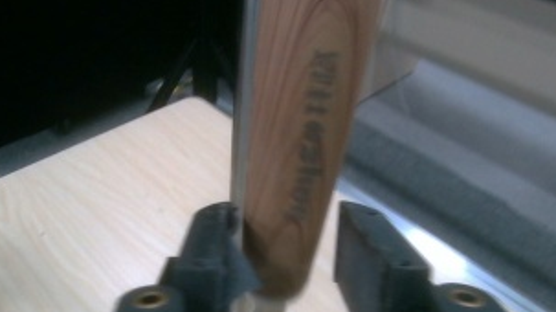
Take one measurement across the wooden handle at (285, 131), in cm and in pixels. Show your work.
True span: about 2.2 cm
Edges: (249, 123), (344, 146)
Apparent span = sqrt((344 - 249)^2 + (146 - 123)^2) = 98 px
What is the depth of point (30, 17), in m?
1.064
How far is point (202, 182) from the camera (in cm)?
55.7
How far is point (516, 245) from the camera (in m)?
1.401
